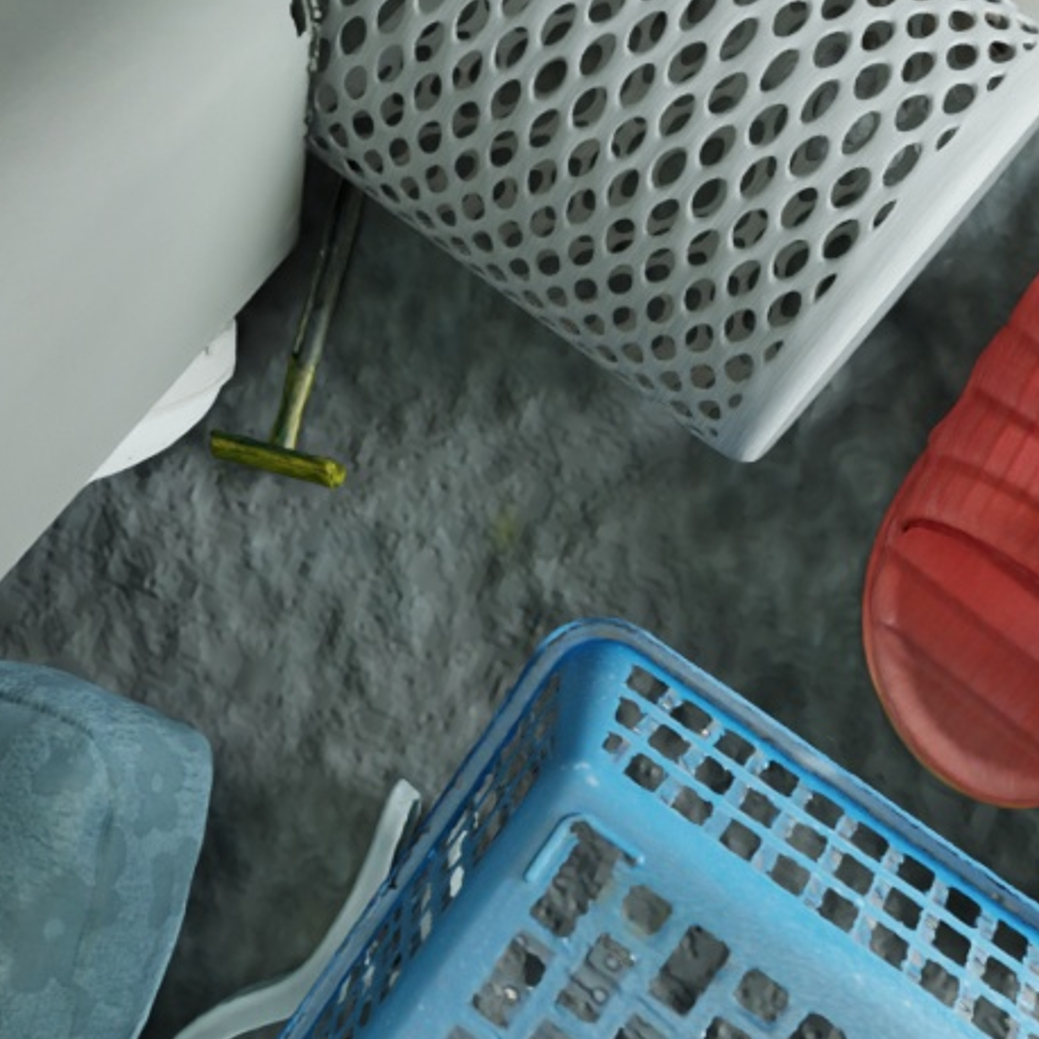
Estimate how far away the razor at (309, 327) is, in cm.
66.8
